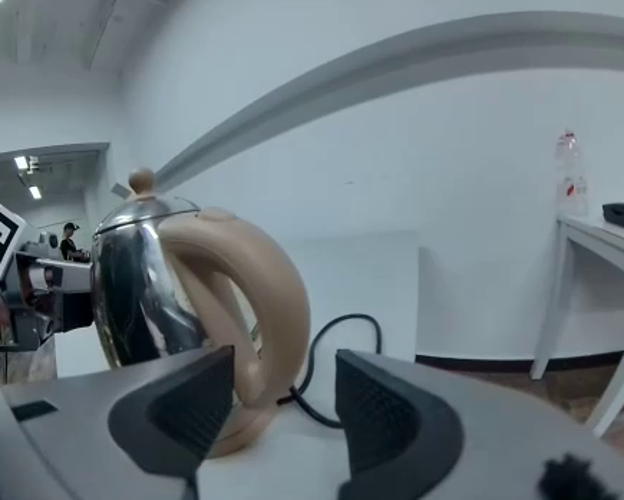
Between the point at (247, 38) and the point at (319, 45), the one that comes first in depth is the point at (319, 45).
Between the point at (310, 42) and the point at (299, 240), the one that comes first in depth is the point at (310, 42).
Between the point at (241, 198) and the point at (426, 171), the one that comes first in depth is the point at (426, 171).
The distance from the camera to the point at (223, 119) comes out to 99.5 cm.
